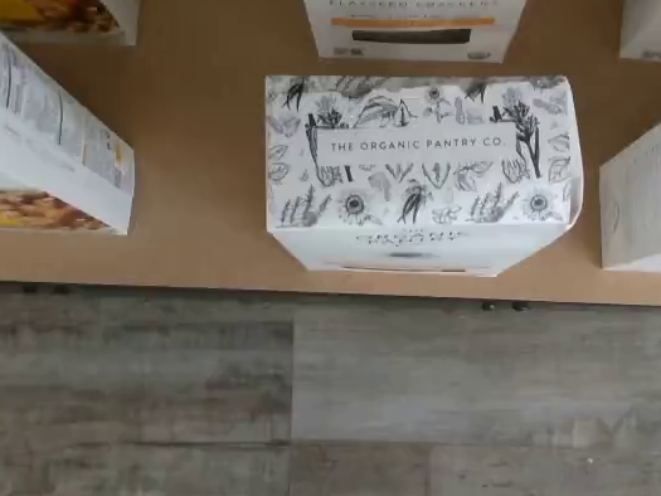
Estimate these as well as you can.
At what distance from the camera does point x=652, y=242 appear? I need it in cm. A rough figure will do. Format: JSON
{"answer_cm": 38}
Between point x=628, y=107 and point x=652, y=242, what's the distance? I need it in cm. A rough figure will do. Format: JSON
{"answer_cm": 13}
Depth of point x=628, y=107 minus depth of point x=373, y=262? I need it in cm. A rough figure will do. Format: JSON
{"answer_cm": 8}
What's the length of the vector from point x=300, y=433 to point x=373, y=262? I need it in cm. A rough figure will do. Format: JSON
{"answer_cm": 19}
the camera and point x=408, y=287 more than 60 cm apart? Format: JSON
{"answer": false}
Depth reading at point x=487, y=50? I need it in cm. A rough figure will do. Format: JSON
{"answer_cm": 47}
